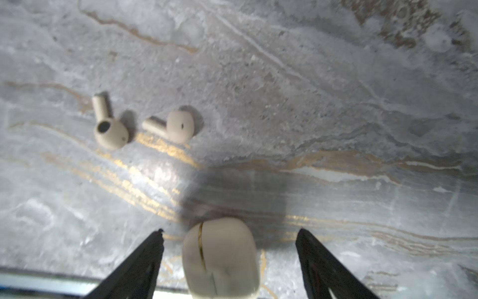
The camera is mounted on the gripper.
camera frame (x right, y down, z forward): where is the cream earbud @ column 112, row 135 relative to the fingertip point, in meters?
(-0.063, -0.055, -0.004)
